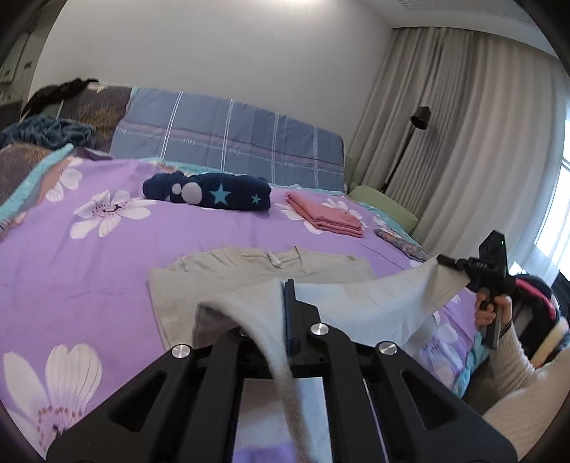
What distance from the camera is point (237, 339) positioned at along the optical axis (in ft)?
0.245

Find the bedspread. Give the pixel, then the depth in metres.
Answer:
(107,250), 0.275 metres

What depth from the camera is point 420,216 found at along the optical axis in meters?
1.293

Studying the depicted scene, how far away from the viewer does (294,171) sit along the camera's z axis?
130.1 centimetres

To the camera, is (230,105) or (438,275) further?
(230,105)

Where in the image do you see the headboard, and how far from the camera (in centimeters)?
(228, 135), 106.9 centimeters

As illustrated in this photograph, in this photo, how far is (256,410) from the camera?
158 mm

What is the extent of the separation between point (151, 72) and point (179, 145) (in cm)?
59.5

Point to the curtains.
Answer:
(462,125)

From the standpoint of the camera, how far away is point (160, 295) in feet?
0.760

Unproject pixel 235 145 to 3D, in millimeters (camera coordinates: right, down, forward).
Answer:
(-250, -457, 1088)

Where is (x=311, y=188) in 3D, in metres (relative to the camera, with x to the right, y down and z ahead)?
(0.178, -0.269, 1.342)

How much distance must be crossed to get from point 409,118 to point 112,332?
1.915 m

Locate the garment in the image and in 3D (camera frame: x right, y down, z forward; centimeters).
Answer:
(220, 282), at (-8.8, 7.1, 29.7)

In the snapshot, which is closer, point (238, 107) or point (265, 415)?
point (265, 415)

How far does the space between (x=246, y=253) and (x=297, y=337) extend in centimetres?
33.0

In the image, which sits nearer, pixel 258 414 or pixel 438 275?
pixel 258 414

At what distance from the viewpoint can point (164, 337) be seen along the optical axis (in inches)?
7.60

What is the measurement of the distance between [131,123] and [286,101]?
3.374 feet

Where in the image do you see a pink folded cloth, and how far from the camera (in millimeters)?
(324, 213), 662 millimeters

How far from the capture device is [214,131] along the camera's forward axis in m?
1.025

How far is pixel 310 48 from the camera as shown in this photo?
3.962 ft
